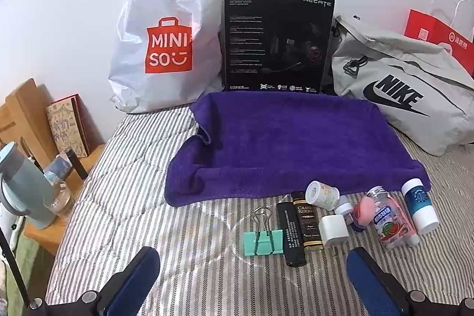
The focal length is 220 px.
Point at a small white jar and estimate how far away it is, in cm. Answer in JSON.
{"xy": [323, 194], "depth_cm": 24.5}
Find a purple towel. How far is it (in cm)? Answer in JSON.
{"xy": [286, 139], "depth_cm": 34.9}
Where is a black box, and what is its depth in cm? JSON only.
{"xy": [277, 41], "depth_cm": 37.0}
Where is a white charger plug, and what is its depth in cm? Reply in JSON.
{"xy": [334, 230], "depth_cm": 22.5}
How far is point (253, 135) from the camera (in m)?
0.352
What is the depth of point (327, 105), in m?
0.399
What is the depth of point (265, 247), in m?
0.229
